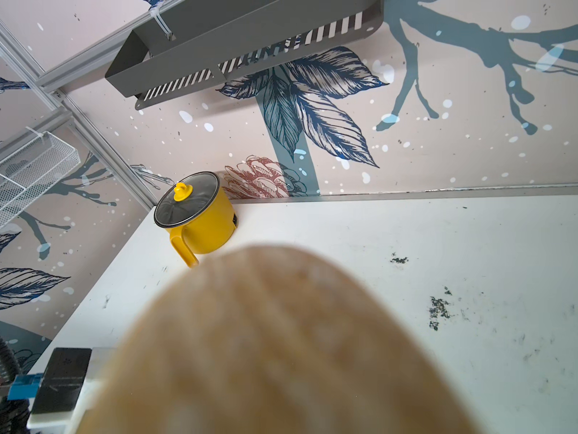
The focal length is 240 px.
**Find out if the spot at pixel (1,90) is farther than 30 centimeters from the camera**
Yes.

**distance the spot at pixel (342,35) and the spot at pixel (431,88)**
23.0 centimeters.

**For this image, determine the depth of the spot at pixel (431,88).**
41.7 centimeters.

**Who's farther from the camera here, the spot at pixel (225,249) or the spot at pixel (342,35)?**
The spot at pixel (225,249).

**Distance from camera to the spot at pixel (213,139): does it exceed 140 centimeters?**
No.

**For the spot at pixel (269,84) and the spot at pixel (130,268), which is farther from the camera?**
The spot at pixel (130,268).

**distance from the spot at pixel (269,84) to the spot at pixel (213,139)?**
21.1 centimeters.

